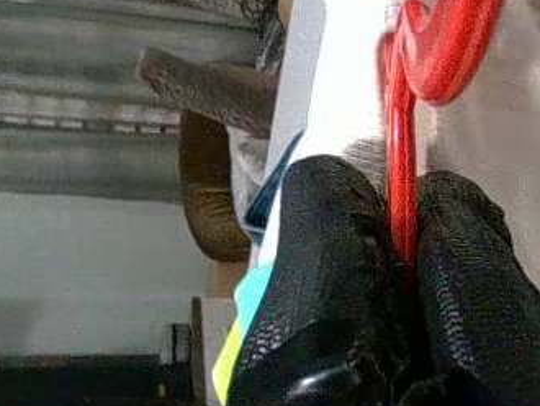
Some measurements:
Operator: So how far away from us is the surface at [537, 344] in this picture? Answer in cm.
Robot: 6.2 cm
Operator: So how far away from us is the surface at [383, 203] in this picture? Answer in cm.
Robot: 8.3 cm
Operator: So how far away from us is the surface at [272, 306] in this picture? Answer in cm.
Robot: 6.9 cm
